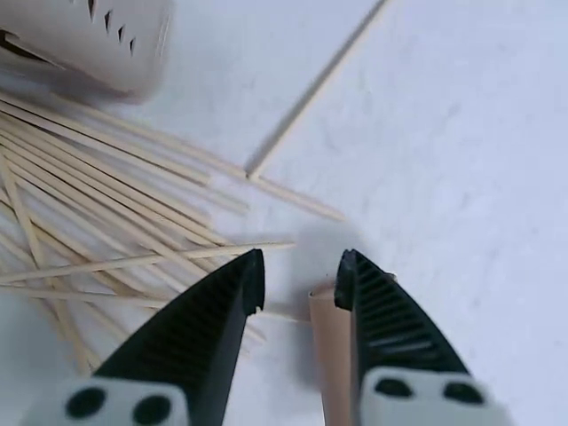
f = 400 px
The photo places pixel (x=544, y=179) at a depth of 259 millimeters.
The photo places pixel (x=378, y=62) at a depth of 246 millimeters.
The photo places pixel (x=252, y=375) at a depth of 261 millimeters.
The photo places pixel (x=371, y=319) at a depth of 101 millimeters.
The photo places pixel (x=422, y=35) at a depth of 246 millimeters.
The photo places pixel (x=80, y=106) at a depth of 236 millimeters.
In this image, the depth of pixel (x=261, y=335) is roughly 259 millimeters.
